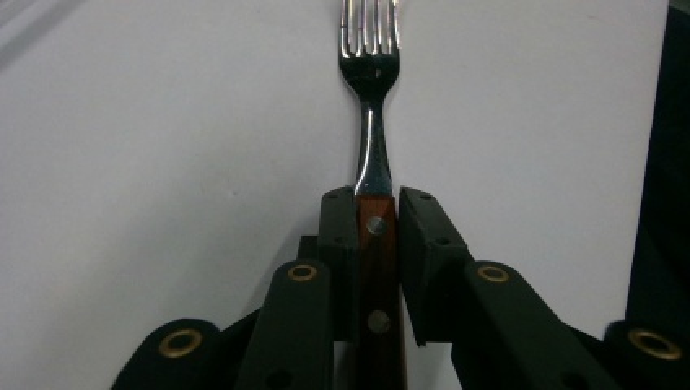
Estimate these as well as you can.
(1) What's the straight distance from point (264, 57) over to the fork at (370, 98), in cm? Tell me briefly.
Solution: Straight line: 4.6cm.
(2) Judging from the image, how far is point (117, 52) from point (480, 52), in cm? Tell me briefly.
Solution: Roughly 14.3cm in a straight line.
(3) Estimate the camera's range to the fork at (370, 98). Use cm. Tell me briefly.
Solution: I'd estimate 12.7cm.
